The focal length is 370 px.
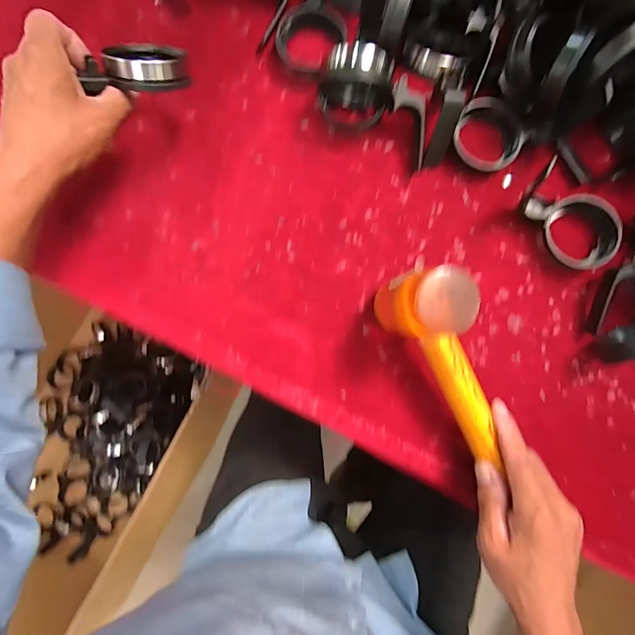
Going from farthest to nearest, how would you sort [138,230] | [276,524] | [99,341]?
[99,341] → [276,524] → [138,230]

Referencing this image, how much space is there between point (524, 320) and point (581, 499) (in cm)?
18.4

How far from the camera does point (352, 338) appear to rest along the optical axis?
0.378 m

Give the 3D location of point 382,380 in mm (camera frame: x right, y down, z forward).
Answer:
(65, 63, 374)

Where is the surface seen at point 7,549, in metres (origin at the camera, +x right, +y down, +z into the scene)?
(-0.219, 0.164, 0.263)

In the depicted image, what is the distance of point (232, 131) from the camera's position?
1.294ft

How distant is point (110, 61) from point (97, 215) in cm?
13.7

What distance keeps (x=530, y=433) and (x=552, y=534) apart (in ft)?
0.344

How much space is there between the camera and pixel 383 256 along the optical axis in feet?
1.266

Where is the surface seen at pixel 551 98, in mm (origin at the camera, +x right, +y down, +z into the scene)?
(222, -207, 353)

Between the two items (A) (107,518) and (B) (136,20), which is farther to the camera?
(A) (107,518)

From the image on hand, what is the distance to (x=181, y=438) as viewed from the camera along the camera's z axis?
0.701 meters

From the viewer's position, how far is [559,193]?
40.1 cm

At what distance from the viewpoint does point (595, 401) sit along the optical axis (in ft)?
1.257

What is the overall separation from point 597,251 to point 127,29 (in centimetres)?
54.9

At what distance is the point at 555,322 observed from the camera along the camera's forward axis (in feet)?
1.272

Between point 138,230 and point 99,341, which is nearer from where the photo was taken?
point 138,230

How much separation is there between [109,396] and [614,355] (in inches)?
38.10

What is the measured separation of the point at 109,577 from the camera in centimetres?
67.1

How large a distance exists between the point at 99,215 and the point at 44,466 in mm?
983

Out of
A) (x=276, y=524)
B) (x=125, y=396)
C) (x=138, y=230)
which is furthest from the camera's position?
(x=125, y=396)

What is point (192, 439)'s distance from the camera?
29.27 inches

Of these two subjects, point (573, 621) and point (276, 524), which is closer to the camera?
point (573, 621)
